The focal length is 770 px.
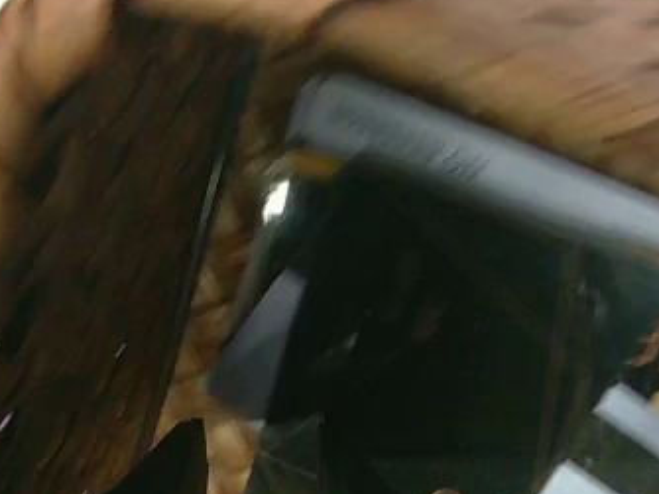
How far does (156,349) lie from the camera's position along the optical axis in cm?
14.9

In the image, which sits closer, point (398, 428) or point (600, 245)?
point (600, 245)

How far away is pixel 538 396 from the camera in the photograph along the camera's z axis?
0.14 metres

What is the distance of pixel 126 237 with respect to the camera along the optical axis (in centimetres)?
10.4

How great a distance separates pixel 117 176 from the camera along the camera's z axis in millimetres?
91

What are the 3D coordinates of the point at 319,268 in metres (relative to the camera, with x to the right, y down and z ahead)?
(-0.002, 0.004, 0.139)

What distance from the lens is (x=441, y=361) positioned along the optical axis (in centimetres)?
14.0

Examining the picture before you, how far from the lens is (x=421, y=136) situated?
125 mm

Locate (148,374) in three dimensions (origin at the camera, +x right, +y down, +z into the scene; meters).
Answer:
(-0.036, 0.025, 0.150)

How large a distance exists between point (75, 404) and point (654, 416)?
9.6cm

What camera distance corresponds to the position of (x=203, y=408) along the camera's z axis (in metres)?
0.17

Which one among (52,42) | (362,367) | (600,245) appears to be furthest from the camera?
(362,367)

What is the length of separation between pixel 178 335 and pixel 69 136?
9.0 cm

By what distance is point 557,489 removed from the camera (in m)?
0.14

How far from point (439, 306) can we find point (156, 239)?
5.0 centimetres

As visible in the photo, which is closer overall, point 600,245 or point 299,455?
point 600,245

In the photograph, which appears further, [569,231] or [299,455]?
[299,455]

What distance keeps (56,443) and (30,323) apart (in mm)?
34

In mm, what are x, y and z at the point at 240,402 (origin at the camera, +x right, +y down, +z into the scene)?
(-18, 32, 156)

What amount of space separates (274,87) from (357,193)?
0.02m

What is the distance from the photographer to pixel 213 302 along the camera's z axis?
0.15 metres

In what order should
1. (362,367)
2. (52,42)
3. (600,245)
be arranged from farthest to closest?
(362,367), (600,245), (52,42)

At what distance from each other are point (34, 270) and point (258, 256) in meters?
0.07
